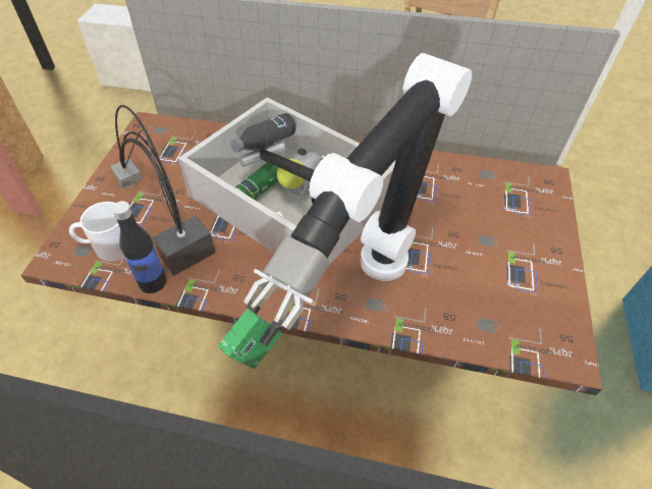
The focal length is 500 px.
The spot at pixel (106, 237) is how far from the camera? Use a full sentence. The spot at pixel (106, 237) appears at a camera distance of 1.027 metres.
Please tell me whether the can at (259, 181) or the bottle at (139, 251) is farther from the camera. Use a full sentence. Between the can at (259, 181) and the bottle at (139, 251), the more distant from the lens is the can.
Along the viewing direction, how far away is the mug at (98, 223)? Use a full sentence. The distance between the camera and the mug at (98, 223) comes out to 1.095 metres.
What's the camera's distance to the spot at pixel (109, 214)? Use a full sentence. The distance from the camera to the spot at pixel (109, 214) is 1.094 metres.
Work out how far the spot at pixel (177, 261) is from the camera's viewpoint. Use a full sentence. Along the camera's viewing axis, the spot at pixel (177, 261) is 1.042 metres out.
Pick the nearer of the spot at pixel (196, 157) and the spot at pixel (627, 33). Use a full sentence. Checking the spot at pixel (196, 157) against the spot at pixel (627, 33), the one with less depth is the spot at pixel (196, 157).
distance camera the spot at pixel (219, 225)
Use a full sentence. The spot at pixel (219, 225) sits 1.159 metres from the camera.
